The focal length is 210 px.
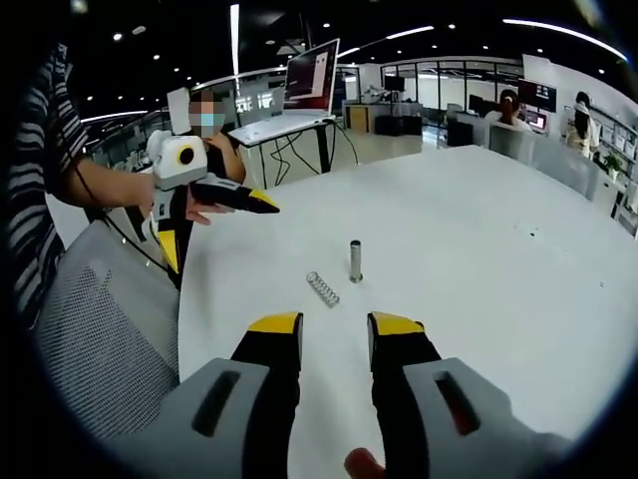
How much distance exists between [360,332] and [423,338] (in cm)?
14.2

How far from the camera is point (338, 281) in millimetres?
270

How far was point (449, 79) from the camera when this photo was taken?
362.6 centimetres

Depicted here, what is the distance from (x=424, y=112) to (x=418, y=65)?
146.2 cm

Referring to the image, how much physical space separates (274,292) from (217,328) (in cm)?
9.0

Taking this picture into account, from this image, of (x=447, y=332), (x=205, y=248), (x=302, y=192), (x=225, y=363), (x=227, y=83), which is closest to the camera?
(x=225, y=363)

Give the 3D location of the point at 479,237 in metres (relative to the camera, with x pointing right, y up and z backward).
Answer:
(0.281, -0.015, -0.318)

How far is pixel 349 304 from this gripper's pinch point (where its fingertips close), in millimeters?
117

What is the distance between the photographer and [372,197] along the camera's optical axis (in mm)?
478

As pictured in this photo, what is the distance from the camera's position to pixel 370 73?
14.991ft

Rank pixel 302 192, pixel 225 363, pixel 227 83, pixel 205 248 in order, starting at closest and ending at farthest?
pixel 225 363 < pixel 205 248 < pixel 302 192 < pixel 227 83

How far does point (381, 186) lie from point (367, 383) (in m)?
0.469

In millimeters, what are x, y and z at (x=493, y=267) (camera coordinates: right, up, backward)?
(258, -61, -249)

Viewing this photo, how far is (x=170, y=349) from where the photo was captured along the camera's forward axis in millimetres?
185

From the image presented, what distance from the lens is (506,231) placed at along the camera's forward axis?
32.2 cm

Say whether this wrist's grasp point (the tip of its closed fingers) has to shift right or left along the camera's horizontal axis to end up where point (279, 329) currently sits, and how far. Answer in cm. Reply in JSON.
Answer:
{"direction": "left", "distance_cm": 2.7}

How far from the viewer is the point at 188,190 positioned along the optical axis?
240 mm

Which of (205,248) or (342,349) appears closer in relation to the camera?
(342,349)

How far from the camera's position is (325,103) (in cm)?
53.3

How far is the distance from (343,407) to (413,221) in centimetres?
33.6

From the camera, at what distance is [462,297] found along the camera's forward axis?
219 millimetres

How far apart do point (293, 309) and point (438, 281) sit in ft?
0.624

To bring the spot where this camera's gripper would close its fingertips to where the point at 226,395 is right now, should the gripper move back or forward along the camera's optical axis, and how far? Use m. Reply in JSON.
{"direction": "back", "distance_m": 0.079}

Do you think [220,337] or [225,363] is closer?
[225,363]

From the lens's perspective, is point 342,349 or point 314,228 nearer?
point 342,349

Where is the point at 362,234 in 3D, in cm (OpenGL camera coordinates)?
(6.0, -0.9, -36.0)

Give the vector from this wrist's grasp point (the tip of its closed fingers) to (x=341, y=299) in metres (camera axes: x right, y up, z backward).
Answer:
(0.013, -0.024, -0.119)
